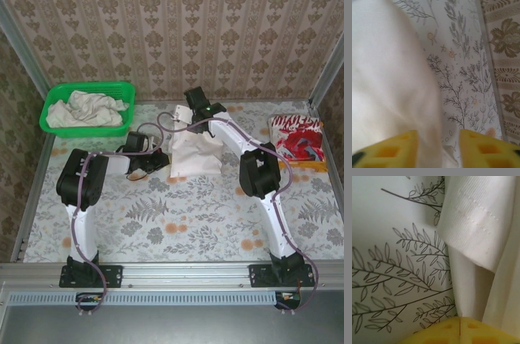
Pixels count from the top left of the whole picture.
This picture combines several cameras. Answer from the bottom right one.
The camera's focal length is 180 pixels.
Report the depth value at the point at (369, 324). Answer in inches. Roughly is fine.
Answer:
3 inches.
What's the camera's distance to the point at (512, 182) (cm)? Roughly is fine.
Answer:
9 centimeters.
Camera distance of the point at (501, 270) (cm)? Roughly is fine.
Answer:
10 centimeters.
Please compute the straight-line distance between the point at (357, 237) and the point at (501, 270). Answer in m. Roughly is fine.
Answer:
0.08 meters.
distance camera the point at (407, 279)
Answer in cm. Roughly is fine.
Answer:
8 centimeters.
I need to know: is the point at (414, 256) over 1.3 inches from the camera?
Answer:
Yes.
